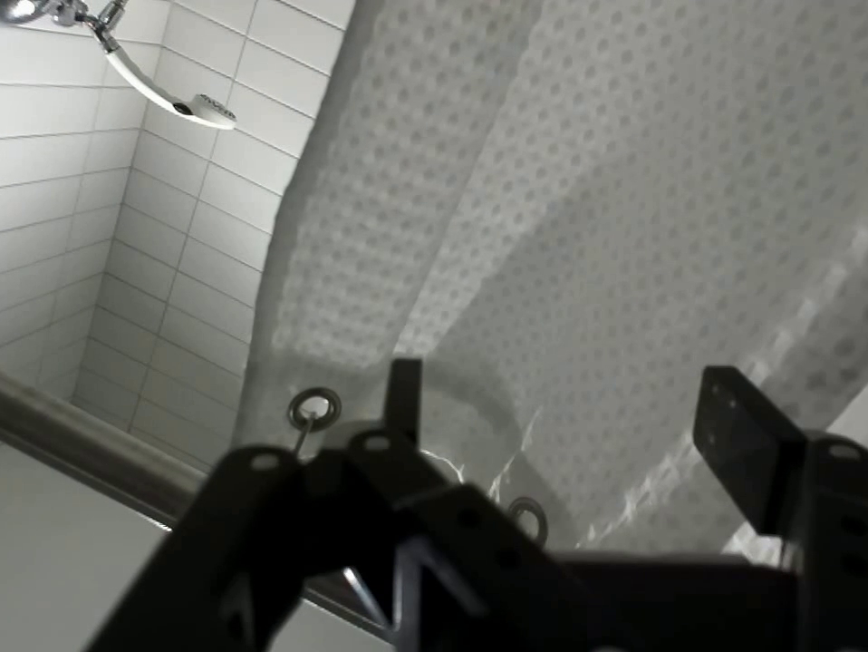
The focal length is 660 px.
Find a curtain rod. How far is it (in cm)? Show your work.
Position in the image: (26, 398)
Endpoints: (6, 442), (33, 388)
Size in the image = sqrt((33 - 6)^2 + (442 - 388)^2) = 60 px
Physical size ≈ 2.4 cm
Distance = focal length * physical size / size in the image = 660 * 2.4 / 60 = 26.4 cm
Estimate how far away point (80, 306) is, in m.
1.274
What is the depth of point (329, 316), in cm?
22.6
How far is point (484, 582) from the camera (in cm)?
8.1
